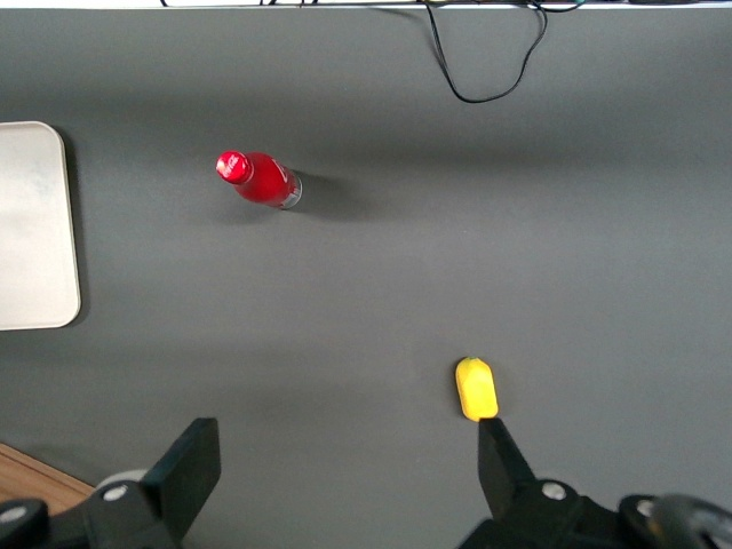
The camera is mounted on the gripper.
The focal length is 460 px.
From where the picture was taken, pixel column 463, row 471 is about 64.1 centimeters away.
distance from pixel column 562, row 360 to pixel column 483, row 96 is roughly 36.6 centimeters
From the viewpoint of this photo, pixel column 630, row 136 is 59.0 centimeters away.
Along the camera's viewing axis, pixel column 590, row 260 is 60.4 centimeters out.
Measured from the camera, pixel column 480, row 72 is 58.2 centimeters away.
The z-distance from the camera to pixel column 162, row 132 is 59.3 centimeters.
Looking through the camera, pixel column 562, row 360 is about 61.8 centimeters away.
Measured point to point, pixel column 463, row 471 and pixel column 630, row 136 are 50.3 centimeters apart.
